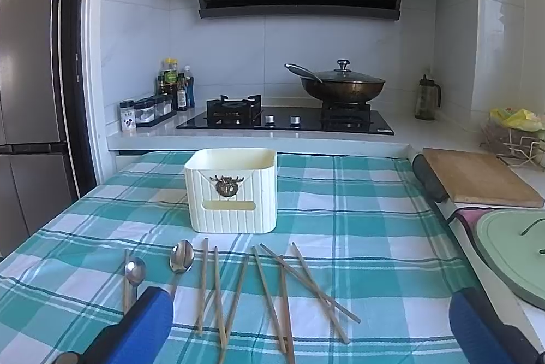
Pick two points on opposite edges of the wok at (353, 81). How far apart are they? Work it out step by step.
Actual span: about 30.2 cm
Opposite edges: (301, 81), (384, 81)
Apparent span = 384 - 301 = 83 px
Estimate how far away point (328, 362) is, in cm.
34.8
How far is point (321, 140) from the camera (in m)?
1.01
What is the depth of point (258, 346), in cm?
36.6
